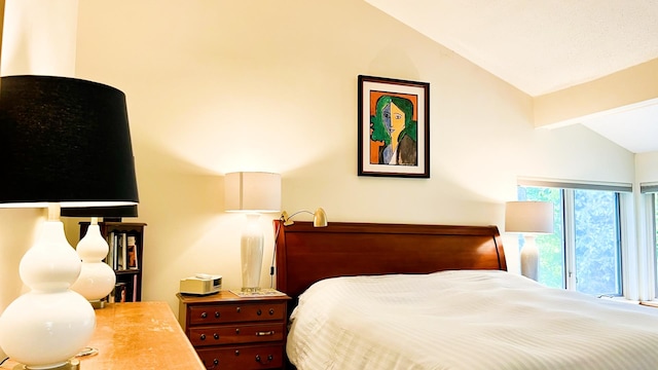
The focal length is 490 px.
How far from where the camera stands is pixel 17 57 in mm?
1309

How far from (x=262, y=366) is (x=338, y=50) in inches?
96.1

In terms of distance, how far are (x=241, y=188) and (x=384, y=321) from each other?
1393mm

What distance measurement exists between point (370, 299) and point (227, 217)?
49.3 inches

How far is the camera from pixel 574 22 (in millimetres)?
3477

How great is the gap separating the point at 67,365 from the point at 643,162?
5.55 m

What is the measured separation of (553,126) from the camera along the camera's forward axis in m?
4.61

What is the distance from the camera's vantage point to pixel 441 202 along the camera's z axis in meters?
4.23

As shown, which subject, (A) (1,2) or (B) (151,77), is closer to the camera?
(A) (1,2)

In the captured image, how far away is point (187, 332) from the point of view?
291 cm

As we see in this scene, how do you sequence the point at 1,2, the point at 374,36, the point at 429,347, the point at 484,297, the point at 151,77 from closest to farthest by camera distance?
the point at 1,2 < the point at 429,347 < the point at 484,297 < the point at 151,77 < the point at 374,36

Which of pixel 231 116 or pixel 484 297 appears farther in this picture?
pixel 231 116

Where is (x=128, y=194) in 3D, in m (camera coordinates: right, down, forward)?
(-0.42, 0.02, 1.04)

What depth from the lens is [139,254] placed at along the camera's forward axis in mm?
3076

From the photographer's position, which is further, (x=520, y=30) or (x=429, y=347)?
(x=520, y=30)

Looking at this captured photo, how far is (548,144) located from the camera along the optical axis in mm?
4719

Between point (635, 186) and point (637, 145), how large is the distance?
1.48 feet

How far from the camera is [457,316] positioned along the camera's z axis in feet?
8.41

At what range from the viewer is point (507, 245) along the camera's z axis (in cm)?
443

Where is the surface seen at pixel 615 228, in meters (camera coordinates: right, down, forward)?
(2.98, 0.45, 5.12)

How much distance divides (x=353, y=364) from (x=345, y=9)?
9.42ft

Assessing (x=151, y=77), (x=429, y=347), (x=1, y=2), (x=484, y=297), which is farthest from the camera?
(x=151, y=77)

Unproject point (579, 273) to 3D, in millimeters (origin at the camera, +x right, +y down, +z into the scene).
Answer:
(2479, 881, 4875)
